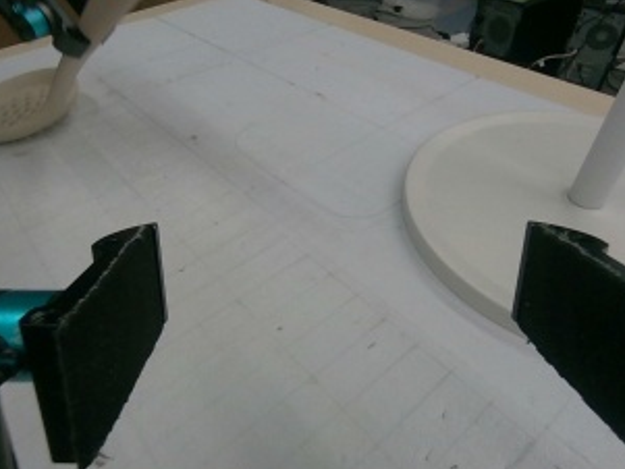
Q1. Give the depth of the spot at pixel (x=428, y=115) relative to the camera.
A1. 37 cm

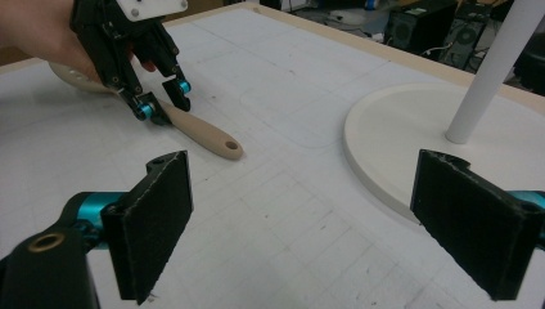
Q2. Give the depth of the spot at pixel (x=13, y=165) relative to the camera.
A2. 28 cm

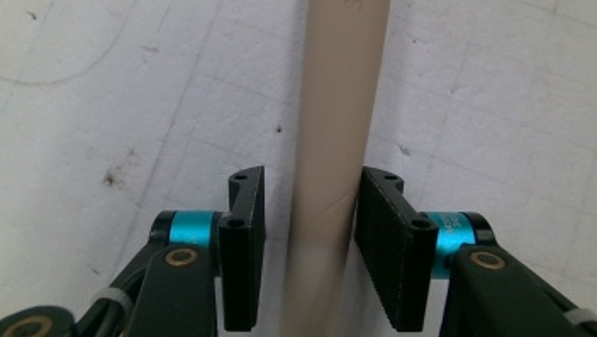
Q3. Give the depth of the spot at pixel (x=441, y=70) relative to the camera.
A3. 12 cm

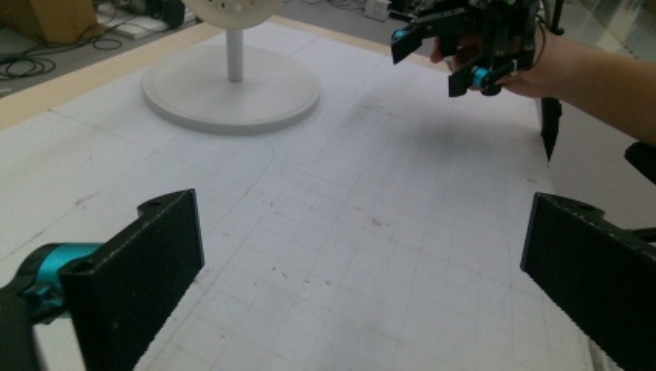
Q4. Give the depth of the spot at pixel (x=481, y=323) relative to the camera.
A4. 23 cm

